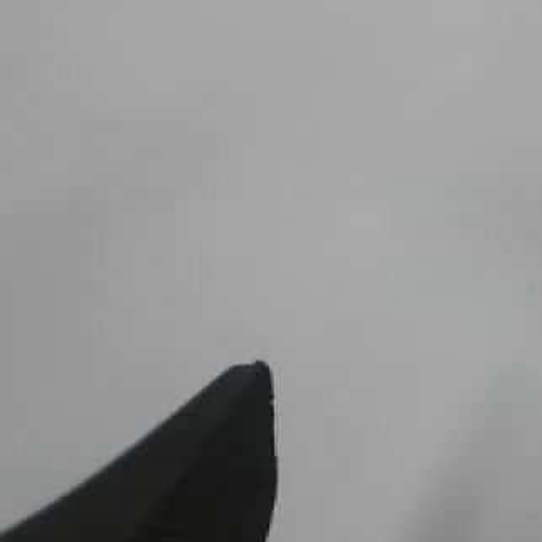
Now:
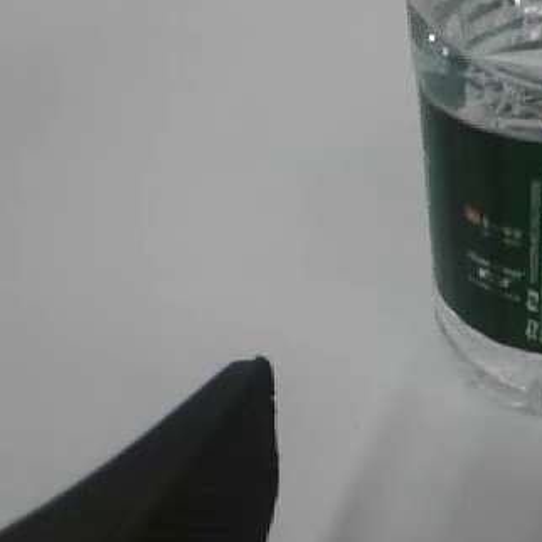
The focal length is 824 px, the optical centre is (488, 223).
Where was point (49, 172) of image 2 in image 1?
[251, 183]
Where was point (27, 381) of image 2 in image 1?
[253, 340]
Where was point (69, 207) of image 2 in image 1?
[269, 212]
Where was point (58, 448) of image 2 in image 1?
[280, 389]
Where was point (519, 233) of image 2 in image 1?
out of view
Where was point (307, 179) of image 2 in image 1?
[450, 197]
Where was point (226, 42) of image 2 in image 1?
[379, 81]
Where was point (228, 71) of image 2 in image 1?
[382, 106]
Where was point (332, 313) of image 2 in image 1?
[475, 303]
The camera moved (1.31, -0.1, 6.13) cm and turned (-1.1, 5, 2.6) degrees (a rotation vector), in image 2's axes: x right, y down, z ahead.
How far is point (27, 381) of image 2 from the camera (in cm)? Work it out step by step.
Match in image 1: (253, 340)
Lens distortion: small
Corrected for the turn = (253, 340) rotated by (1.1, -5, -2.6) degrees = (179, 340)
Disparity in x = 179 - 27 = 152 px
Pixels from centre = 179 - 488 = -309 px
Depth = (focal length · move right - pixels from centre · move ahead) / disparity = (824 · 1.31 - (-309) · 6.13) / 152 = (1079.44 - (-1894.17)) / 152 = 2973.61 / 152 = 19.6 cm
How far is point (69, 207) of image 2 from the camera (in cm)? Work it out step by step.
Match in image 1: (269, 212)
Lens distortion: small
Corrected for the turn = (269, 212) rotated by (1.1, -5, -2.6) degrees = (189, 208)
Disparity in x = 189 - 69 = 120 px
Pixels from centre = 189 - 488 = -299 px
Depth = (focal length · move right - pixels from centre · move ahead) / disparity = (824 · 1.31 - (-299) · 6.13) / 120 = (1079.44 - (-1832.87)) / 120 = 2912.31 / 120 = 24.3 cm
